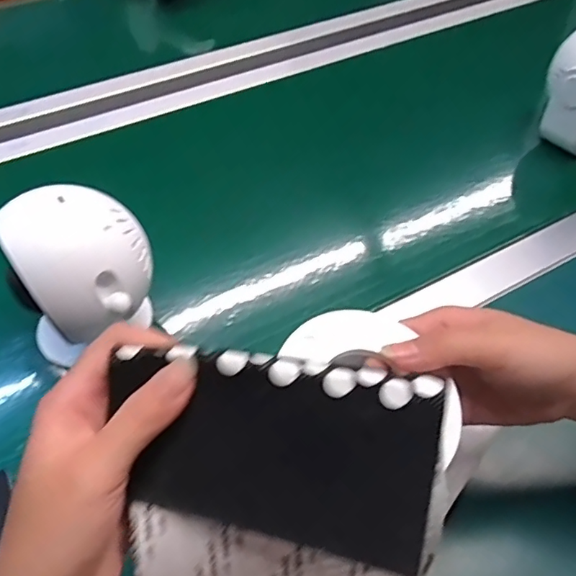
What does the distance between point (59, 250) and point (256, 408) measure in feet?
0.71

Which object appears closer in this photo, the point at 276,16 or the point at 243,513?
the point at 243,513

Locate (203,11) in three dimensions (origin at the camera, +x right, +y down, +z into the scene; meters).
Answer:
(-0.214, -0.697, 1.356)

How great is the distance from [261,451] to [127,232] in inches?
9.00

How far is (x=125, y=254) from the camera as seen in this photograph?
14.72 inches

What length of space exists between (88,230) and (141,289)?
0.06 m

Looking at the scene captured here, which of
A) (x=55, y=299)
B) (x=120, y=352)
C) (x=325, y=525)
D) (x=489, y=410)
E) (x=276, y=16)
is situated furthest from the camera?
(x=276, y=16)

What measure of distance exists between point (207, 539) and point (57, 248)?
0.22 m

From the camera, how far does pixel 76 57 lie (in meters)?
1.06

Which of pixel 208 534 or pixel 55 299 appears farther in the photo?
pixel 55 299

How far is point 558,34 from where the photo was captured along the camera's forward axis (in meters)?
0.98

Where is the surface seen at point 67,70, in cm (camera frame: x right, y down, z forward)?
(-44.5, -43.9, 108.3)

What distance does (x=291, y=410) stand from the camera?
0.20 metres

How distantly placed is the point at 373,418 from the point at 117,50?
106.0cm

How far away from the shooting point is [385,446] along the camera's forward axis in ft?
0.64

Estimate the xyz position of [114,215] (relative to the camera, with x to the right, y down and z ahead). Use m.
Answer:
(-0.124, -0.051, 0.378)

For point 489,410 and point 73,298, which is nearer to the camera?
point 489,410

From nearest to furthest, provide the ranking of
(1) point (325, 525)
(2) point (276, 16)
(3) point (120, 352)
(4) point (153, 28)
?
(1) point (325, 525) < (3) point (120, 352) < (4) point (153, 28) < (2) point (276, 16)

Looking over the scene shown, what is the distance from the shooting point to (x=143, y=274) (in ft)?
1.29

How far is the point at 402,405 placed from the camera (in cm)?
19.6

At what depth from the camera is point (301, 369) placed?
0.673 feet

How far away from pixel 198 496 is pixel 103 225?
8.76 inches

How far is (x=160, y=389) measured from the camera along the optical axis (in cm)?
20.5
